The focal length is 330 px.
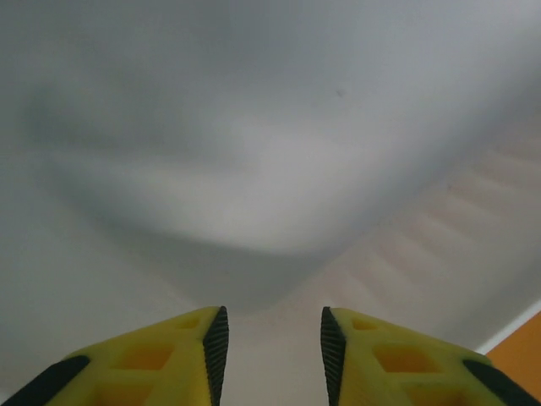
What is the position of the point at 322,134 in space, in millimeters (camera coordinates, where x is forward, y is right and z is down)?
(137, 22, -28)

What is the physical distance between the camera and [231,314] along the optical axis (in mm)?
155

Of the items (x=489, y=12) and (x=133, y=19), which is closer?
(x=133, y=19)

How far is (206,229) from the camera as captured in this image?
0.450 ft

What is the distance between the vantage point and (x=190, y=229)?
0.14 meters

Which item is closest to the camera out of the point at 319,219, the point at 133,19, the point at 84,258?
the point at 133,19

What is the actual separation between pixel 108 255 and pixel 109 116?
0.05 m

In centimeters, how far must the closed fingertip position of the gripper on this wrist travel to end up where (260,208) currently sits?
5.8

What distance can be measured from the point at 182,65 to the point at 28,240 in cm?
8.6

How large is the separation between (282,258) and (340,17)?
0.333 ft

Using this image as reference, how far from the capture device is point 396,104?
0.461ft

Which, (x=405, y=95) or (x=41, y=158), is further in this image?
(x=405, y=95)

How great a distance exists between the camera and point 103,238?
12.7 centimetres

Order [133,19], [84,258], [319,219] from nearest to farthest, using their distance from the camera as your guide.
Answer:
1. [133,19]
2. [84,258]
3. [319,219]

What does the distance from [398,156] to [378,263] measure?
5.4cm

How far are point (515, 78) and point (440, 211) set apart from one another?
0.235 ft

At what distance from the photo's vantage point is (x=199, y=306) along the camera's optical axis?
14.8 centimetres

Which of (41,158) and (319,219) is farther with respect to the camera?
(319,219)

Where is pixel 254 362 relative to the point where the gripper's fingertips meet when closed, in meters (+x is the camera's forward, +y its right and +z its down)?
(0.075, -0.009, 0.048)

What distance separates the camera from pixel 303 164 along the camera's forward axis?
13.9 centimetres

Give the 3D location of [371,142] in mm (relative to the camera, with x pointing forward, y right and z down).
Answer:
(144, 44, -26)

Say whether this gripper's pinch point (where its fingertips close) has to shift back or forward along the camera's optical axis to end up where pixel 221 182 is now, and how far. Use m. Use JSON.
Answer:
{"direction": "forward", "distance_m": 0.039}

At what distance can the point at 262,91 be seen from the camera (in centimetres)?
12.4

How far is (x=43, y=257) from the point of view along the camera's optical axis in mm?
124

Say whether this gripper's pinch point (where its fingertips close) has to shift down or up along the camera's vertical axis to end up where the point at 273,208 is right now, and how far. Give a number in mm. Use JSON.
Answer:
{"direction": "up", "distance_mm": 32}

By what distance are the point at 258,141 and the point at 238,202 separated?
26mm

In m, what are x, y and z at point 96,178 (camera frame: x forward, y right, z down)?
(0.119, -0.063, -0.009)
